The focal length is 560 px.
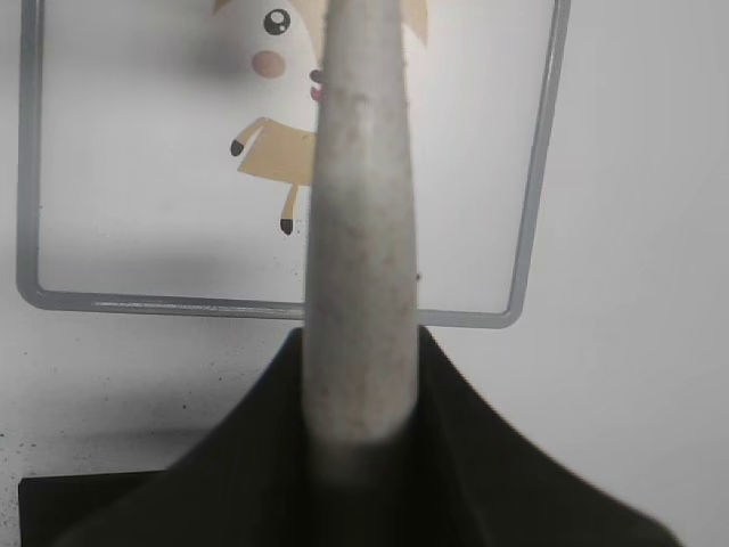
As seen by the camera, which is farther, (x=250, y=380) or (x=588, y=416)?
(x=588, y=416)

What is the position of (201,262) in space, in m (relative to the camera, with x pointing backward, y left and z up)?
(-0.244, 0.072, -0.004)

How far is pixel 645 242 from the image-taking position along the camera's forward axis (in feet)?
0.95

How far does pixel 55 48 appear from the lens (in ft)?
0.72

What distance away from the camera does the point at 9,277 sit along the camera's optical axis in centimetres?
23.5

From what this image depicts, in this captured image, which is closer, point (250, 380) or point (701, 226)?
point (250, 380)

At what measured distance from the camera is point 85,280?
23.6 centimetres

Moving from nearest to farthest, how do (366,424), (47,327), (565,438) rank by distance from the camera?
(366,424)
(47,327)
(565,438)

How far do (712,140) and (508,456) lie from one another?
277 millimetres

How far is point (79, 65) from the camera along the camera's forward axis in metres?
0.22

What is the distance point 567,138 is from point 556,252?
0.06 meters

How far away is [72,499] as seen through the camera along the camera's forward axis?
25.2cm

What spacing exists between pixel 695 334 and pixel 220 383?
250 millimetres

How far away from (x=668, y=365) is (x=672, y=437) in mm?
44

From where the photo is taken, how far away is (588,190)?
0.910 feet

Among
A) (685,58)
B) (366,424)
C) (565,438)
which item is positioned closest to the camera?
(366,424)

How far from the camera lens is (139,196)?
23.5cm

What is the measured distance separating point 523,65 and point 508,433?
21.6cm

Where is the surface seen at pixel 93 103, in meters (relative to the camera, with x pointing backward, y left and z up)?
(-0.225, 0.109, 0.060)

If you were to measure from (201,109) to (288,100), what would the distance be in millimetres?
36

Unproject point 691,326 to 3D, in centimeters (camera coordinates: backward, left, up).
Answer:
(-30.3, -17.5, -4.0)

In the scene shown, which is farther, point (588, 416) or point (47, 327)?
point (588, 416)

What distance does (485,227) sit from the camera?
10.46 inches
